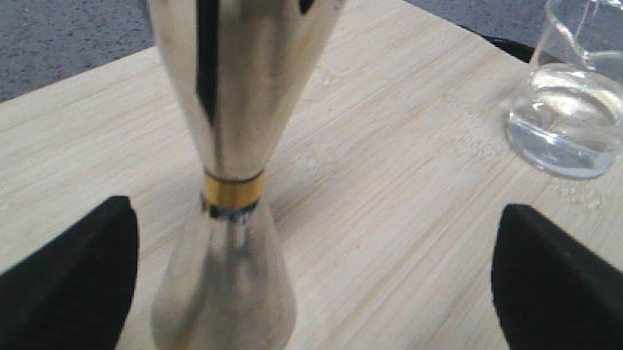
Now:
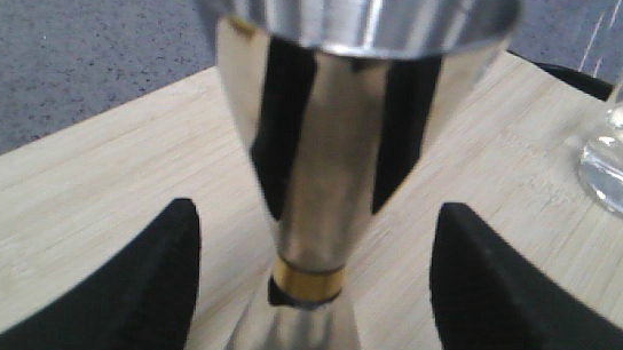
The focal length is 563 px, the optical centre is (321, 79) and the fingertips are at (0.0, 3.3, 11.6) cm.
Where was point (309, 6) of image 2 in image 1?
out of view
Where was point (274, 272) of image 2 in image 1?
[202, 185]
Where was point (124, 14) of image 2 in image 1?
out of view
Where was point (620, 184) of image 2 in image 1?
[541, 141]
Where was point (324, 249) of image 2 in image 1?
[240, 158]
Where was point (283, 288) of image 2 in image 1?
[210, 199]
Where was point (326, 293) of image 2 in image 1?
[246, 201]
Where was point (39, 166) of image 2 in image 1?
[15, 119]
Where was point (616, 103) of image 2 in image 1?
[537, 66]
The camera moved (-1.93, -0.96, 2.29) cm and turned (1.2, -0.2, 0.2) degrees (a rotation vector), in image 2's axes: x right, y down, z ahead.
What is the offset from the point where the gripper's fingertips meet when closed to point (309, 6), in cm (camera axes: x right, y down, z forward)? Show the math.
Match in image 1: out of view, so can't triangulate
Estimated depth ≈ 10.0 cm
Right of the camera = (x - centre x) * depth / focal length = (309 - 321) * 10.0 / 563 = -0.2 cm
Down from the camera = (y - centre y) * depth / focal length = (6 - 79) * 10.0 / 563 = -1.3 cm
Offset = (right, down, depth) - fingertips = (-0.2, -1.3, 10.0) - (0.0, 3.3, 11.6) = (-0.2, -4.6, -1.6) cm
If I closed now, would that point be between the fingertips? no
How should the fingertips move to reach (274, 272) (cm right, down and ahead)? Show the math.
Match in image 1: (202, 185)
Lens distortion: small
Corrected for the turn = (202, 185) rotated by (-1.2, 0.2, -0.2) degrees = (204, 198)
Parallax in y = 198 - 272 = -74 px
Pixels from centre = 198 - 79 = 119 px
Depth = (focal length * move down - pixels from centre * move ahead) / parallax = (563 * (-0.96) - 119 * 2.29) / (-74) = (-540.48 - 272.51) / (-74) = -812.99 / (-74) = 11.0 cm
Right of the camera = (x - centre x) * depth / focal length = (274 - 321) * 11.0 / 563 = -0.9 cm
Down from the camera = (y - centre y) * depth / focal length = (272 - 79) * 11.0 / 563 = 3.8 cm
Offset = (right, down, depth) - fingertips = (-0.9, 3.8, 11.0) - (0.0, 3.3, 11.6) = (-0.9, 0.5, -0.6) cm
If I closed now, would that point be between the fingertips? yes
